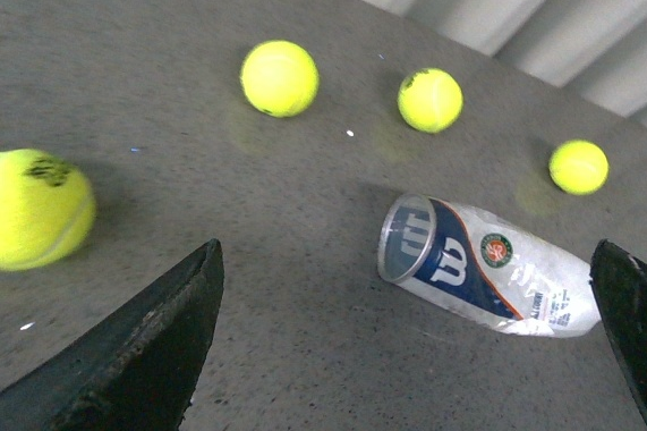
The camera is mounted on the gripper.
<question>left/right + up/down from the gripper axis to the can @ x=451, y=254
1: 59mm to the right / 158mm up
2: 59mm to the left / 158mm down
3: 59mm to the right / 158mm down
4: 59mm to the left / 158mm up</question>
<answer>3</answer>
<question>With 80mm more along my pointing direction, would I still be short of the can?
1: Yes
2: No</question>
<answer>1</answer>
